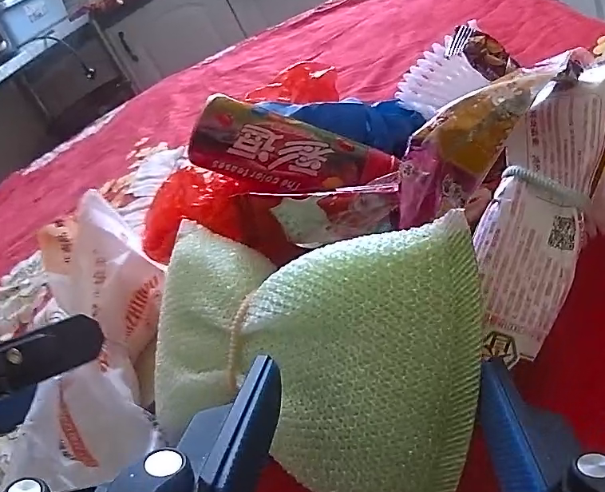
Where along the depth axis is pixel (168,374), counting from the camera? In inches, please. 6.7 inches
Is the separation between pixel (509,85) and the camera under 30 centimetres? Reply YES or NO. YES
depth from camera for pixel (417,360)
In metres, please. 0.117 metres
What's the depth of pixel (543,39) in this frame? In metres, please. 0.287 metres
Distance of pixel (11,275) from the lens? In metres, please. 0.409 metres
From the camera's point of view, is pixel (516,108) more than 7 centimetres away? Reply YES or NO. YES
